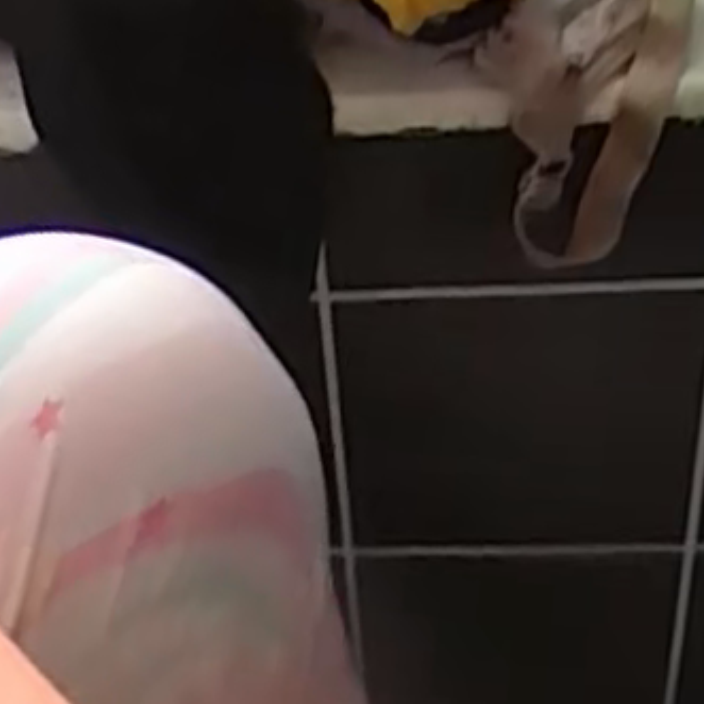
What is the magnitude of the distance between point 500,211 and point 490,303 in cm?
4.9

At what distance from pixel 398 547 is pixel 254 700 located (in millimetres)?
218

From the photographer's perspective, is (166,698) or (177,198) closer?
(166,698)

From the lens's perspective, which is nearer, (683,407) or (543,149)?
(543,149)

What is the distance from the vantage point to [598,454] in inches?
22.88

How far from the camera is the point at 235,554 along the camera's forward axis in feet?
1.344

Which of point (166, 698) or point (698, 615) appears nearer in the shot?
point (166, 698)

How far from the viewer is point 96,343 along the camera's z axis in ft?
1.262

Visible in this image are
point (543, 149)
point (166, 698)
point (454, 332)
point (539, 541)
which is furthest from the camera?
point (539, 541)

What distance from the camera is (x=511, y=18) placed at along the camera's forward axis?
0.487 metres

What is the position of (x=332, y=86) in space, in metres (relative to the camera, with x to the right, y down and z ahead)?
(-0.007, -0.091, 0.492)

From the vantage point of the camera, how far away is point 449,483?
1.966 ft

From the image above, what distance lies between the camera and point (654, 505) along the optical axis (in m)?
0.609

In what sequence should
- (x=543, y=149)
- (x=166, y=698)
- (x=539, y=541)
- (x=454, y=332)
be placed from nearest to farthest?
(x=166, y=698) → (x=543, y=149) → (x=454, y=332) → (x=539, y=541)

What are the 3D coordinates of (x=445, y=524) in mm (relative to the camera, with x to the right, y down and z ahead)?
(40, 73, 626)

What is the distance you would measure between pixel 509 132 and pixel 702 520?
232 mm

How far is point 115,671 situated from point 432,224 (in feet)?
0.680

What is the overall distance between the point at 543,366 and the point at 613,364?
1.04 inches

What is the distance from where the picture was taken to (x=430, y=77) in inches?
19.30

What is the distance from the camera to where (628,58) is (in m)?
0.482

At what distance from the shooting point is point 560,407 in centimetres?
57.1

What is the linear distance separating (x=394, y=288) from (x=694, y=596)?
23.3cm

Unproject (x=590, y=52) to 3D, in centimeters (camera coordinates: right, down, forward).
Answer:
(7.8, -9.9, 47.8)
